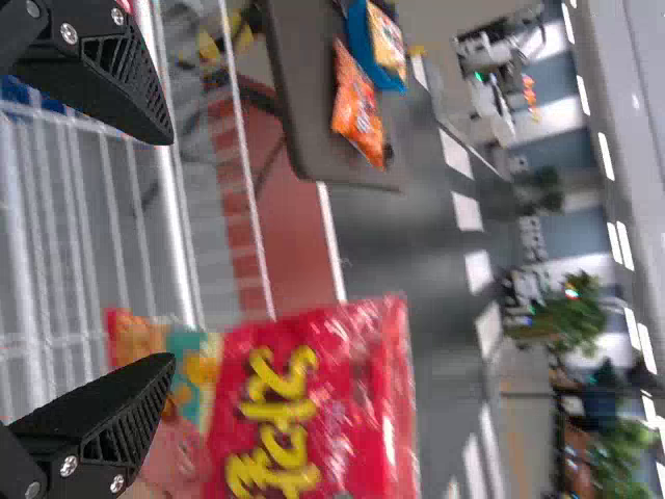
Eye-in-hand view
### Does the point at (378, 457) lie beyond 0.5 ft of the camera?
Yep

### How distant is the point at (378, 457) from the point at (446, 226)? Roughly is fine.
Best guess: 16 ft.

### Which one is closer up, the point at (467, 55) or the point at (446, 177)?
Pretty sure it's the point at (446, 177).

### how far away is the point at (446, 177) from the point at (442, 476)
Roughly is fine.
About 12 ft apart.

### Which one is less deep in the scene, the point at (428, 232) or the point at (442, 476)?
The nearer one is the point at (442, 476).

